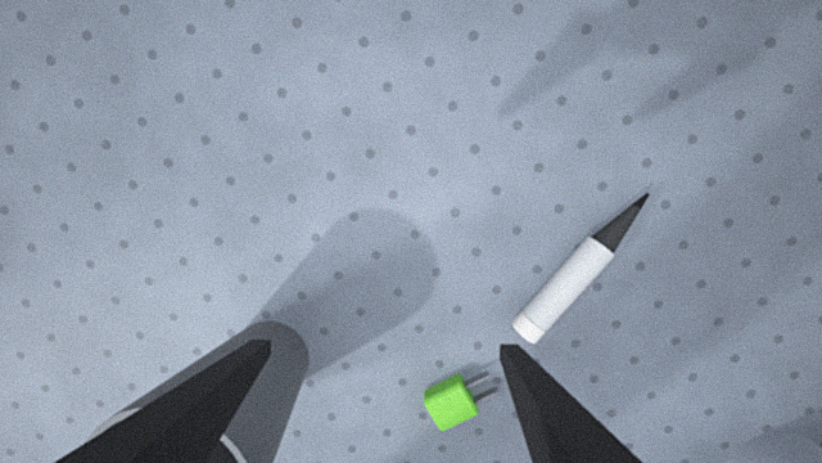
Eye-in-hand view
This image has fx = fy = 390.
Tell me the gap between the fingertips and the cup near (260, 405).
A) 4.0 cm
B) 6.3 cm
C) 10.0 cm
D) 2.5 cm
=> C) 10.0 cm
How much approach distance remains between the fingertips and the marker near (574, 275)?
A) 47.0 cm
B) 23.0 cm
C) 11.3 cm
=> C) 11.3 cm
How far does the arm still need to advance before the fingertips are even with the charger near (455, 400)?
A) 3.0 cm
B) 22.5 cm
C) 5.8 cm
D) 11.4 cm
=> D) 11.4 cm
